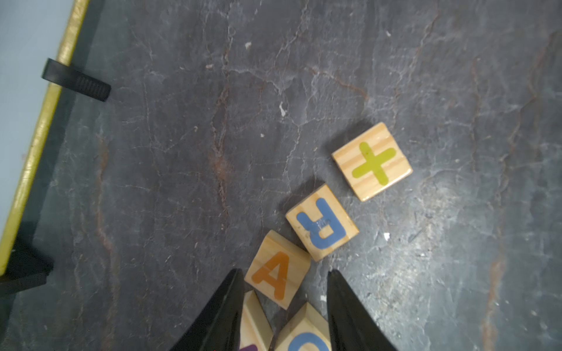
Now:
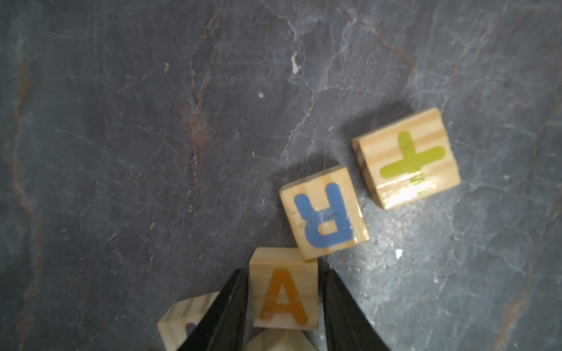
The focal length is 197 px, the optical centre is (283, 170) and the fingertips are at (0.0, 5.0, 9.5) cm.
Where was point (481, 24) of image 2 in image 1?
[407, 57]
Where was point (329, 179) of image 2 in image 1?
[317, 196]
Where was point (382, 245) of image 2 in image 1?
[372, 231]
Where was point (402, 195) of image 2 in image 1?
[371, 187]
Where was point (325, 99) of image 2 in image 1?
[307, 129]
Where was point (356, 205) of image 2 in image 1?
[341, 209]
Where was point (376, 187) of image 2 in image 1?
[351, 185]
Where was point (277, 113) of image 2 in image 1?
[275, 145]
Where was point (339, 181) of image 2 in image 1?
[324, 195]
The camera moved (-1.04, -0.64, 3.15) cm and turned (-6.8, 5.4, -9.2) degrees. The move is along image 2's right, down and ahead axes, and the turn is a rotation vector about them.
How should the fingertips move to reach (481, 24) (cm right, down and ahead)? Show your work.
Same point in image 1: (407, 57)
Lens distortion: small
Without the rotation = (407, 57) rotated by (6.8, -5.4, 9.2) degrees = (408, 52)
Parallax in x = 408 − 481 = -73 px
Pixels from centre = 408 − 283 = 125 px
Depth = (focal length × move right − pixels from centre × move ahead) / parallax = (197 × (-1.04) − 125 × 3.15) / (-73) = (-204.88 − 393.75) / (-73) = -598.63 / (-73) = 8.2 cm
Right of the camera ≈ 8.3 cm
Down from the camera ≈ -5.8 cm
Offset = (right, down, depth) − fingertips = (8.3, -5.8, 8.2) − (0.0, 5.0, 9.5) = (8.3, -10.8, -1.3) cm
Between the fingers? no
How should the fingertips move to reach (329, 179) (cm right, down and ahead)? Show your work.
Same point in image 1: (317, 196)
Lens distortion: small
Without the rotation = (317, 196) rotated by (6.8, -5.4, 9.2) degrees = (295, 176)
Parallax in x = 295 − 329 = -34 px
Pixels from centre = 295 − 283 = 12 px
Depth = (focal length × move right − pixels from centre × move ahead) / parallax = (197 × (-1.04) − 12 × 3.15) / (-34) = (-204.88 − 37.8) / (-34) = -242.68 / (-34) = 7.1 cm
Right of the camera = (x − centre x) × depth / focal length = (329 − 283) × 7.1 / 197 = 1.7 cm
Down from the camera = (y − centre y) × depth / focal length = (179 − 170) × 7.1 / 197 = 0.3 cm
Offset = (right, down, depth) − fingertips = (1.7, 0.3, 7.1) − (0.0, 5.0, 9.5) = (1.7, -4.7, -2.4) cm
Between the fingers? no
